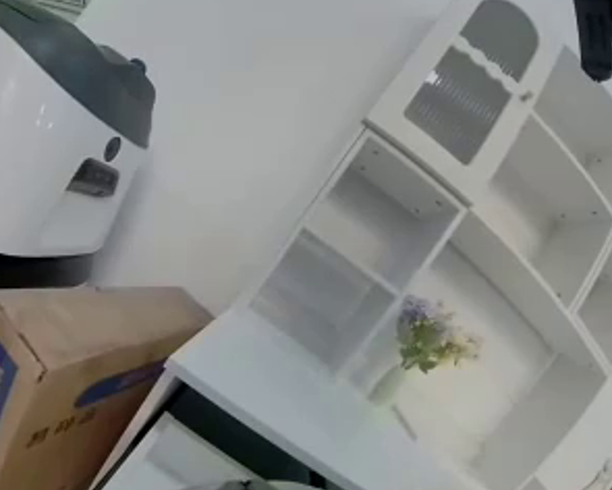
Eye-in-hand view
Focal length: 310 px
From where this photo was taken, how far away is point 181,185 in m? 0.93 m
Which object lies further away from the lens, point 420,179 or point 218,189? point 218,189
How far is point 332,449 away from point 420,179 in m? 0.59 m
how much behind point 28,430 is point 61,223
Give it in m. 0.26 m
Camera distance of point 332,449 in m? 0.36 m
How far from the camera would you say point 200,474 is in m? 0.35 m
